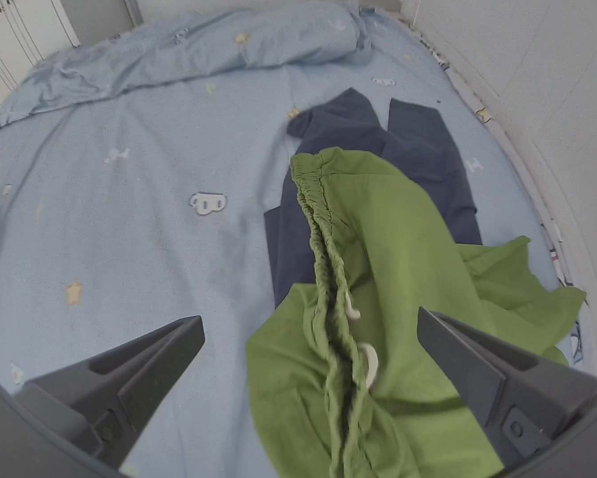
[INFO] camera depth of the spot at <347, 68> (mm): 415
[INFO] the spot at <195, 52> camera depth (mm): 394
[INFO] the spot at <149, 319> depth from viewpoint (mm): 237
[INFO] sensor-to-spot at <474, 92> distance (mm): 395
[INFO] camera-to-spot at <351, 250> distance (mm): 239
